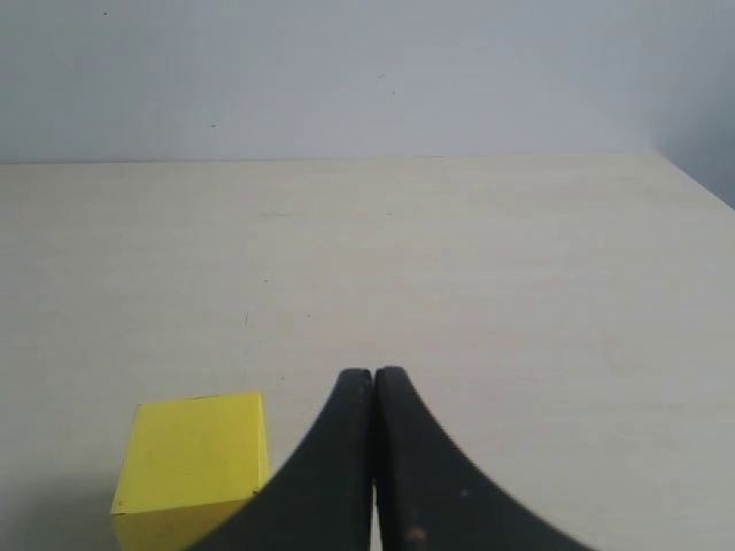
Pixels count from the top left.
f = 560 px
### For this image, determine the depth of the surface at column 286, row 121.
0.632 metres.

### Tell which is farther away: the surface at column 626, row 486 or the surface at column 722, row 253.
The surface at column 722, row 253.

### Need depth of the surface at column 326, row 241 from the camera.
0.499 metres.

